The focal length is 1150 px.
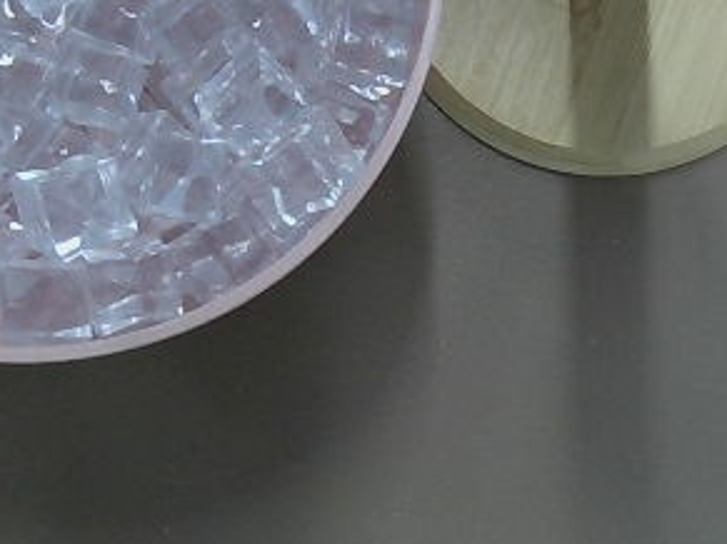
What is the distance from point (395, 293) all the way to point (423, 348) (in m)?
0.02

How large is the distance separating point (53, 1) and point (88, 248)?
0.08m

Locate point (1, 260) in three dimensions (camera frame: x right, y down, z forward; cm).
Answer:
(-9.5, -0.3, 31.2)

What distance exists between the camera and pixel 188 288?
0.31 metres

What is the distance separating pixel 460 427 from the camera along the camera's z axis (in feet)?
1.20

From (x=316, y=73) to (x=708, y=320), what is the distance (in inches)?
5.93

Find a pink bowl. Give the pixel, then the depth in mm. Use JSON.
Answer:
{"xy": [33, 53], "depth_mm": 343}

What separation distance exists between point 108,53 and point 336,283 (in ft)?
0.32

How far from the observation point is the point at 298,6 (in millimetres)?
327

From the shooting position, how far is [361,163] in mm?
297

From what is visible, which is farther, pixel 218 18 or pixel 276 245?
pixel 218 18

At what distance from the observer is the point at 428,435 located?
0.37 m

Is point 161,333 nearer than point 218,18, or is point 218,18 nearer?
point 161,333

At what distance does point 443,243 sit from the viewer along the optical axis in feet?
1.23

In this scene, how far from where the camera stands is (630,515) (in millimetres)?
359

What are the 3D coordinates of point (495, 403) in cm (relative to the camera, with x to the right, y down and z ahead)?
(4.2, 4.2, 36.6)

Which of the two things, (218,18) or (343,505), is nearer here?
(218,18)

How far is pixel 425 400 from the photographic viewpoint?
36.8 cm
